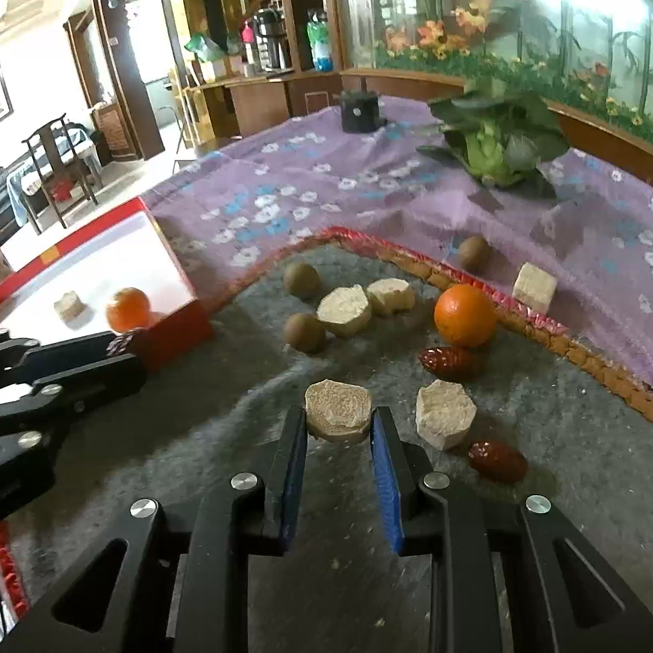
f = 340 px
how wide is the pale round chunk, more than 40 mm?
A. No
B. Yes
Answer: A
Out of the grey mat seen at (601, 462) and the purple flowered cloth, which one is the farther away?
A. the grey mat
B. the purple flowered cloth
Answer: B
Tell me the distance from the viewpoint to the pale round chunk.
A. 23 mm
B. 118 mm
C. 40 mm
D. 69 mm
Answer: B
